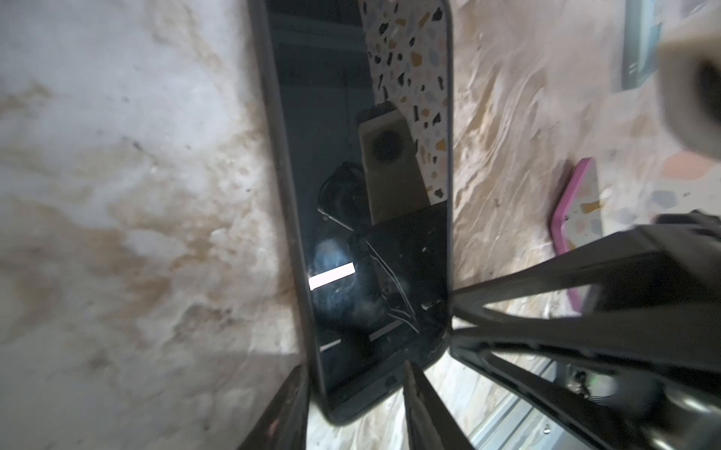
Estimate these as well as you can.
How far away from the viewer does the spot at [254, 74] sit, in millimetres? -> Estimated at 74 mm.
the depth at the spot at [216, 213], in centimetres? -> The camera is 7.4 cm from the spot at [216, 213].
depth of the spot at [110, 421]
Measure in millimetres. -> The spot at [110, 421] sits about 67 mm away.
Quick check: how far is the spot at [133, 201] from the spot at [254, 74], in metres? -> approx 0.046 m
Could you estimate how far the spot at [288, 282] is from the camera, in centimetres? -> The spot at [288, 282] sits about 8.9 cm away.
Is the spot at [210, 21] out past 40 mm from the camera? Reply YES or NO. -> YES
